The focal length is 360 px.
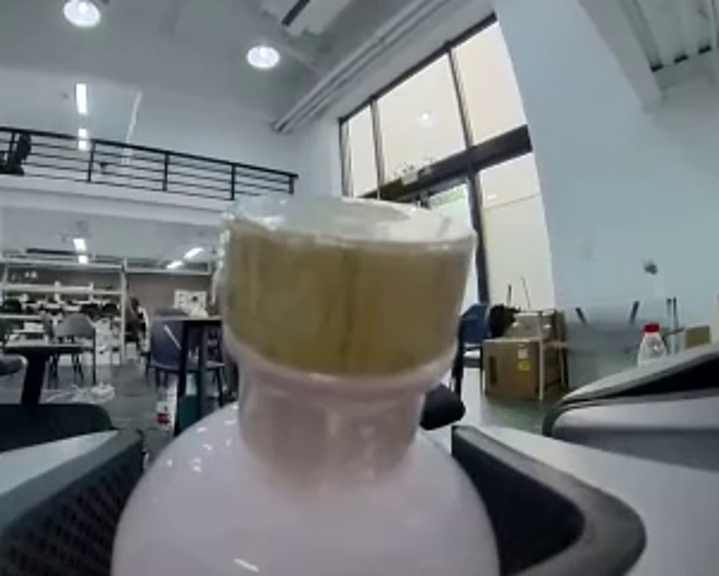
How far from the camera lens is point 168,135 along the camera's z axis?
5589 millimetres

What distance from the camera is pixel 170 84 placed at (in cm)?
529.9

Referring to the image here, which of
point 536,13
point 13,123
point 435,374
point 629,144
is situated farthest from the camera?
point 13,123

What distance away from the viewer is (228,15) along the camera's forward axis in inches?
193.79

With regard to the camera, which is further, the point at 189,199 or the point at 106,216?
the point at 189,199

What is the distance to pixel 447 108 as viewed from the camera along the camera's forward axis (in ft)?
16.027

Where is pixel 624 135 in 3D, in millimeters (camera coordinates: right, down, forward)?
(2473, -1330, 2830)

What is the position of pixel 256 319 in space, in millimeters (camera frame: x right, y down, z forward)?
(-19, 6, 64)

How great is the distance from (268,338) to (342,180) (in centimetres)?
674.4

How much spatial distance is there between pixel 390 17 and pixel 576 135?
10.510 ft

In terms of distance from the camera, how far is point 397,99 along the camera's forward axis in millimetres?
5626

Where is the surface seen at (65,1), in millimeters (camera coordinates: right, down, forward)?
(-4626, -4662, 3587)

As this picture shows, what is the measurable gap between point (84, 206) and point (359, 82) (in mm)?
4976

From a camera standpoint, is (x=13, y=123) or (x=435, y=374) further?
(x=13, y=123)

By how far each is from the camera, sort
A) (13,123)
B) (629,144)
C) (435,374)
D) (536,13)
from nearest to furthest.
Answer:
(435,374)
(629,144)
(536,13)
(13,123)

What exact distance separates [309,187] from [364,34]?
3011mm

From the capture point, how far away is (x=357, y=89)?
5836 mm

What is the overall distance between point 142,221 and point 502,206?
212.58 inches

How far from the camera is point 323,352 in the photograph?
63mm

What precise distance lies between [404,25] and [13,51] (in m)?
6.205

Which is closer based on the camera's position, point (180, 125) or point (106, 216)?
point (106, 216)

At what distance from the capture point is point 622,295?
2.909 m

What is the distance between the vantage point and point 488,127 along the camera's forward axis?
4.407 meters
